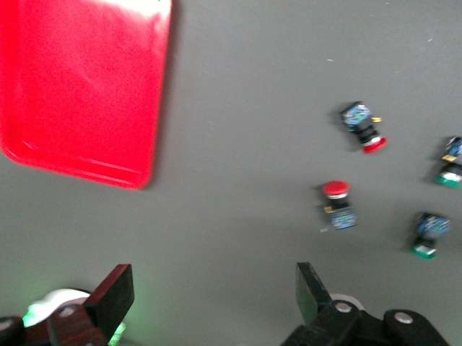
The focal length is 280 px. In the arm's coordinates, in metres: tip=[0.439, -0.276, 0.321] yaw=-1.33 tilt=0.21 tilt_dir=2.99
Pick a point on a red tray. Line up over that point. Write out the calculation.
Red tray: at (80, 86)
Going straight down, the gripper lands at: (242, 159)
Error right in the picture ≈ -0.268 m
Error up in the picture ≈ 0.126 m
Picture right, in the arm's axes = (cos(yaw), sin(yaw)) = (cos(-1.33), sin(-1.33)) = (0.238, -0.971)
Picture up, in the arm's axes = (-sin(yaw), cos(yaw)) = (0.971, 0.238)
Move = error right · picture right + error up · picture up = -0.268 · (0.238, -0.971) + 0.126 · (0.971, 0.238) = (0.059, 0.290) m
Goal = tip + move = (0.439, -0.276) + (0.059, 0.290) = (0.498, 0.014) m
Length of the move = √(0.059² + 0.290²) = 0.296 m
Lined up already (within 0.02 m)? 0.296 ≥ 0.02, so no
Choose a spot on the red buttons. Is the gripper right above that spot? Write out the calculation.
Red buttons: at (337, 205)
Going straight down, the gripper lands at: (242, 159)
Error right in the picture ≈ 0.159 m
Error up in the picture ≈ -0.073 m
Picture right, in the arm's axes = (cos(yaw), sin(yaw)) = (cos(-1.33), sin(-1.33)) = (0.238, -0.971)
Picture up, in the arm's axes = (-sin(yaw), cos(yaw)) = (0.971, 0.238)
Move = error right · picture right + error up · picture up = 0.159 · (0.238, -0.971) + (-0.073) · (0.971, 0.238) = (-0.033, -0.172) m
Goal = tip + move = (0.439, -0.276) + (-0.033, -0.172) = (0.406, -0.448) m
Length of the move = √((-0.033)² + (-0.172)²) = 0.175 m
Lined up (within 0.02 m)? 0.175 ≥ 0.02, so no
